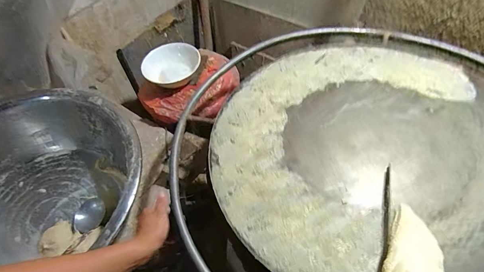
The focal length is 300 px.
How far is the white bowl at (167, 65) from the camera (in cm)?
95.2
